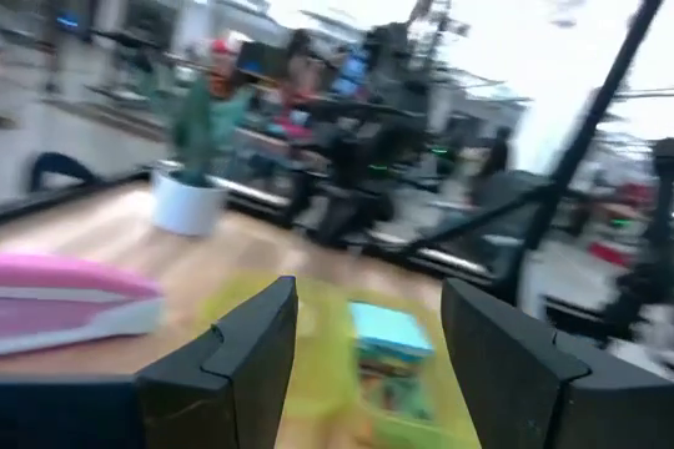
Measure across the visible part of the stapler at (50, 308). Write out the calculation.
True size ≈ 6.8 cm
Opposite edges: (50, 256), (50, 346)
Size in pixels = 346 - 256 = 90 px
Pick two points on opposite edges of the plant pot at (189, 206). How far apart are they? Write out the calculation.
True size ≈ 9.3 cm
Opposite edges: (155, 196), (219, 217)
Size in pixels = √((219 - 155)² + (217 - 196)²) = 67 px
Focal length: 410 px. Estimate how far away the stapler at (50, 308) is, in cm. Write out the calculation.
Distance = focal length × true size / size in pixels = 410 × 6.8 / 90 = 31.0 cm
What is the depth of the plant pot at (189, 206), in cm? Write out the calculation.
Distance = focal length × true size / size in pixels = 410 × 9.3 / 67 = 56.9 cm
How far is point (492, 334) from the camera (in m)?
0.079
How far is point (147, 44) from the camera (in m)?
4.040
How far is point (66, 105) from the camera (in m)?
3.819
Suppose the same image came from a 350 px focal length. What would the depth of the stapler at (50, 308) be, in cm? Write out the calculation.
Distance = focal length × true size / size in pixels = 350 × 6.8 / 90 = 26.4 cm
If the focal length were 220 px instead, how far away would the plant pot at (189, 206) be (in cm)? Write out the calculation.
Distance = focal length × true size / size in pixels = 220 × 9.3 / 67 = 30.5 cm
